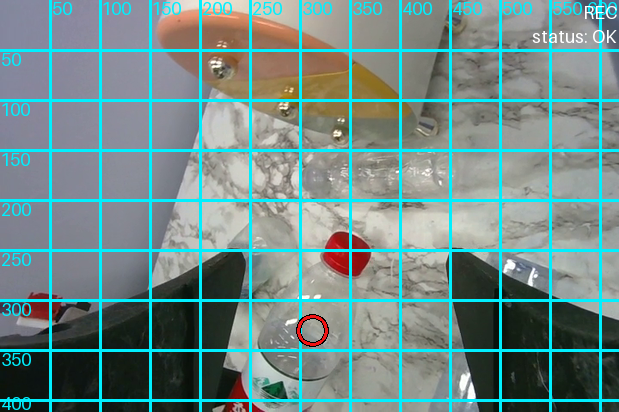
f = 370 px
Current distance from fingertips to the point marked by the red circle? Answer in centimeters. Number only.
14.0

